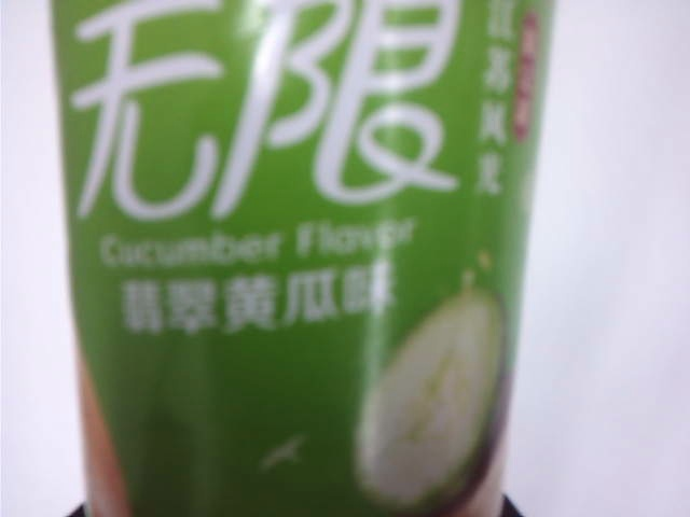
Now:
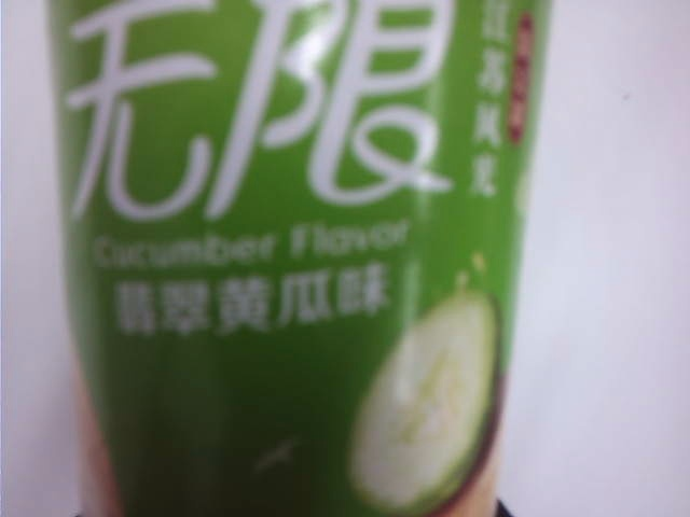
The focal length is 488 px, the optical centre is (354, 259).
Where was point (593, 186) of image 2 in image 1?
out of view
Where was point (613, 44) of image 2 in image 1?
out of view
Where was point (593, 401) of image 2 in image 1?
out of view
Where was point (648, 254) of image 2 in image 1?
out of view
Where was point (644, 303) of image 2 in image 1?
out of view
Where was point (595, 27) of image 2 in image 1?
out of view
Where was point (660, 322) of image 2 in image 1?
out of view
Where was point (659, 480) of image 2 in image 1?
out of view
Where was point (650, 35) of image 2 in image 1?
out of view
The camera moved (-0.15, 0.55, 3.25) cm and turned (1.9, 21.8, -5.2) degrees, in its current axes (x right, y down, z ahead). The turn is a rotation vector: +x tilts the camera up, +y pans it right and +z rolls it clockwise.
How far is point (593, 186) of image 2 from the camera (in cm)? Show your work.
Match in image 1: out of view, so can't triangulate
Depth by eye ≈ 14.8 cm
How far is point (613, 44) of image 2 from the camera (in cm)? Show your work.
Match in image 1: out of view, so can't triangulate
Depth by eye ≈ 14.5 cm
